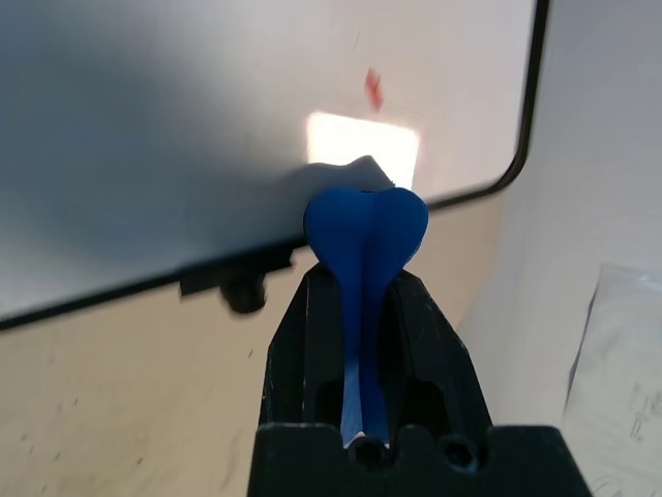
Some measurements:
- depth reading for the eraser at column 368, row 222: 11 centimetres
- estimated depth of the spot at column 372, row 176: 11 centimetres
- depth of the spot at column 493, row 450: 6 centimetres
- the spot at column 68, row 197 distance to camera: 9 centimetres
- measured depth of the spot at column 269, row 17: 8 centimetres
- the spot at column 68, row 197 ↔ the eraser at column 368, row 222 distance: 7 centimetres
- camera depth of the spot at column 463, row 387: 8 centimetres
